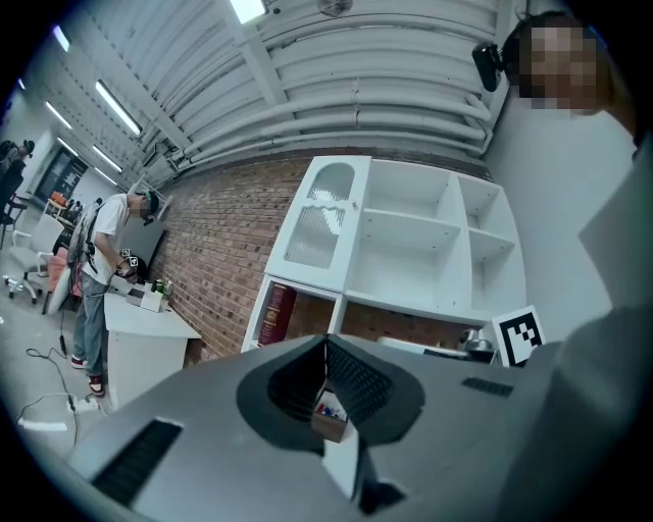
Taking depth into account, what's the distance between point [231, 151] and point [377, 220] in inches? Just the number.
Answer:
75.6
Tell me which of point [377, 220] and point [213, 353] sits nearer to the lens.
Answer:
point [377, 220]
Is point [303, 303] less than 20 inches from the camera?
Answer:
no
